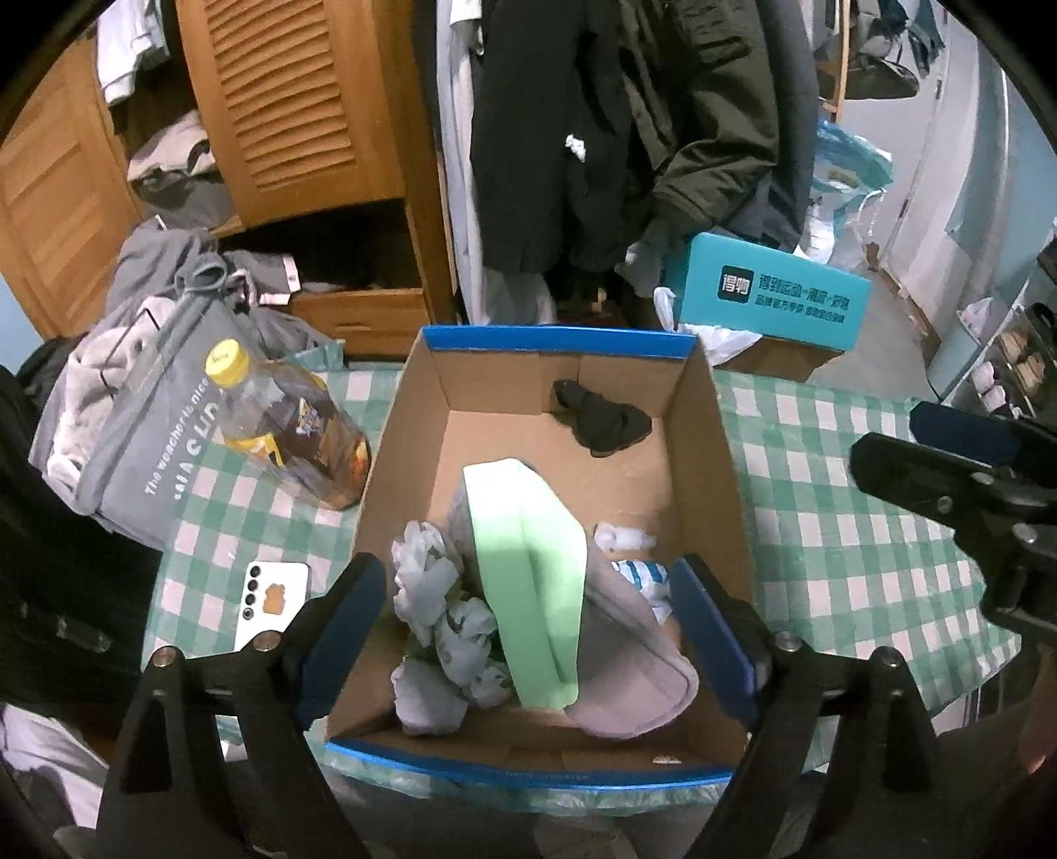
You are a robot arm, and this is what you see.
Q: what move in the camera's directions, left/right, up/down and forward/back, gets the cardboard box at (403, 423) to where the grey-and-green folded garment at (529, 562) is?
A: right 3.6 inches, down 3.4 inches and back 1.8 inches
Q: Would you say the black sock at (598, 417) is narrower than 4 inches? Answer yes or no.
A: yes
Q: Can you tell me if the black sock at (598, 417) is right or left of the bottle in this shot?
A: right
